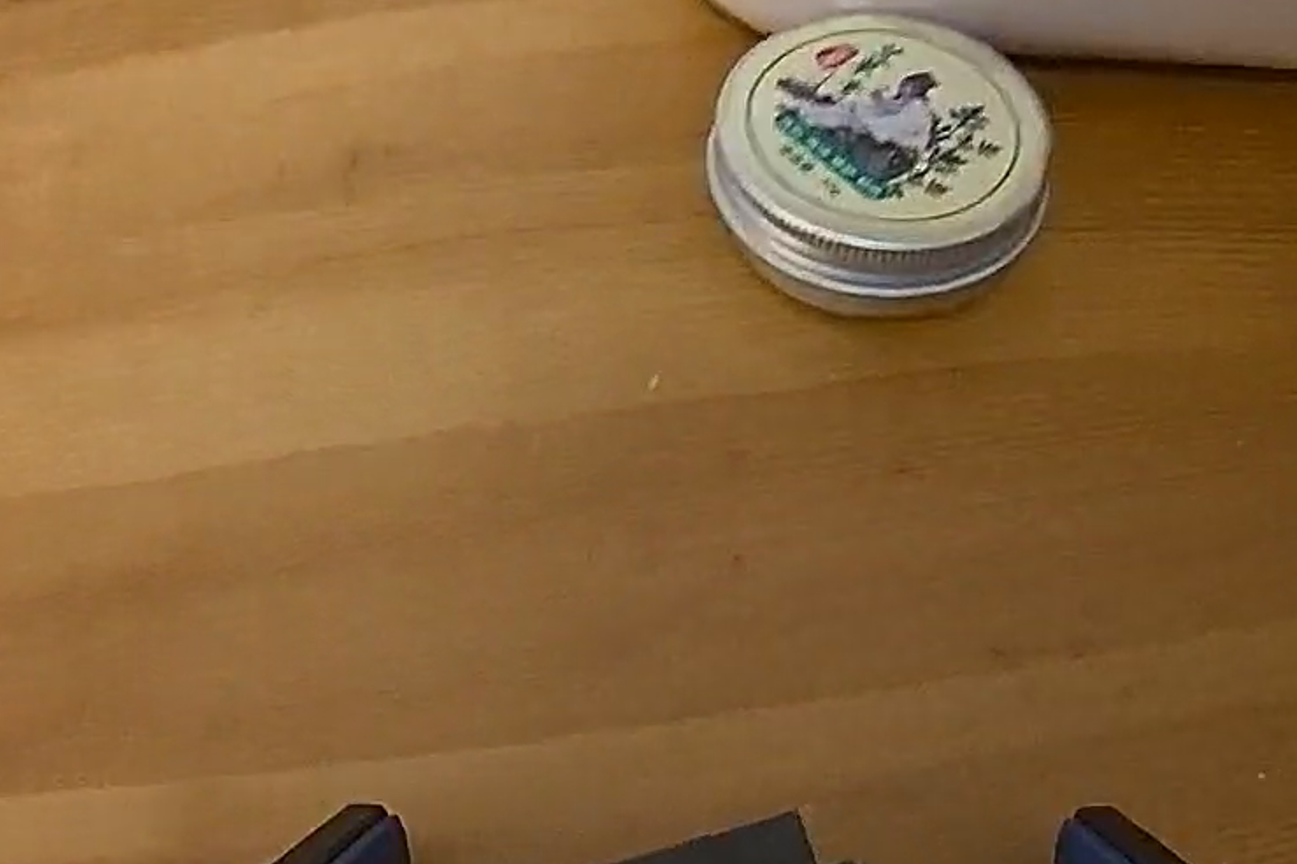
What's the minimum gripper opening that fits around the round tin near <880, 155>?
5 centimetres
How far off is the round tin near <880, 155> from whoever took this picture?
19 centimetres
